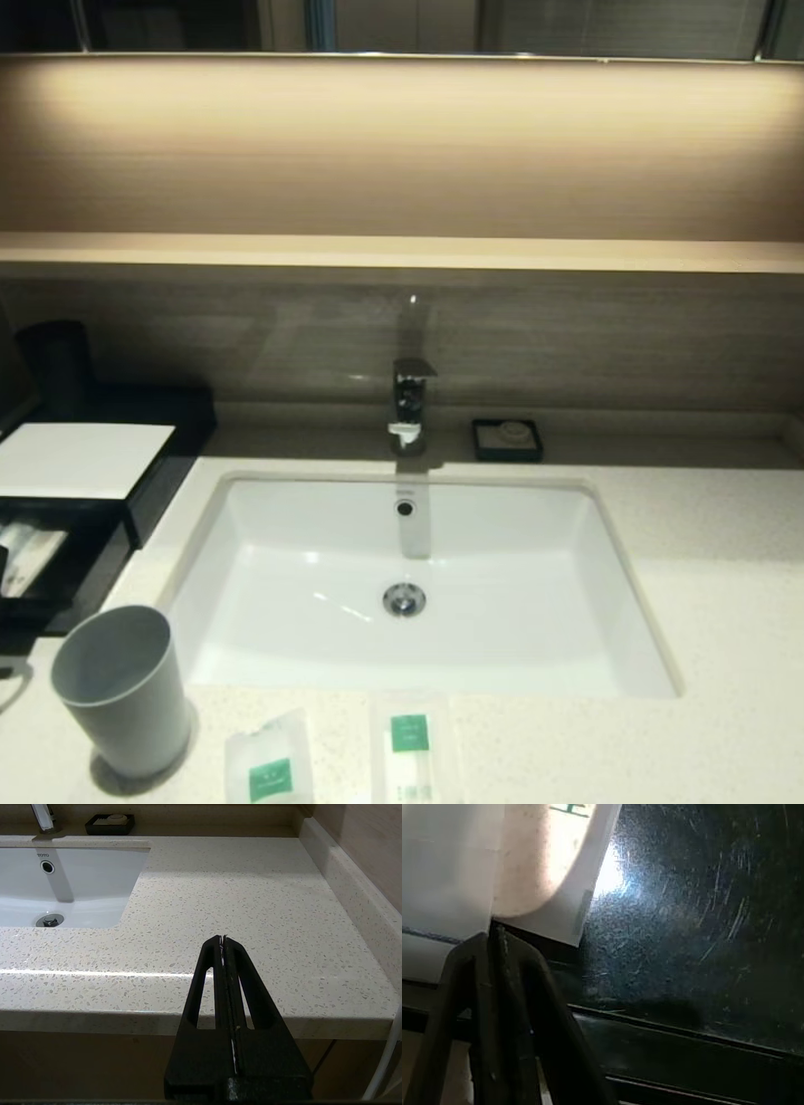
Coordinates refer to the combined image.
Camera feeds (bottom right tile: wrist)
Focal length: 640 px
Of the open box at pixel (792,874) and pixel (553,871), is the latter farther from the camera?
no
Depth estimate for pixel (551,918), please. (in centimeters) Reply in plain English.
The camera is separated from pixel (551,918) by 15.0 centimeters.
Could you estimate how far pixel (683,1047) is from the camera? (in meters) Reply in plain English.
In this image, the depth of pixel (683,1047) is roughly 0.160 meters.
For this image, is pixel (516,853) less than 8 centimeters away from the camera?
no
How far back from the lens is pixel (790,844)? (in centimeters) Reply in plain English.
The camera sees pixel (790,844) at a depth of 16.7 centimeters.
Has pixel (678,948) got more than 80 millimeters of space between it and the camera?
yes
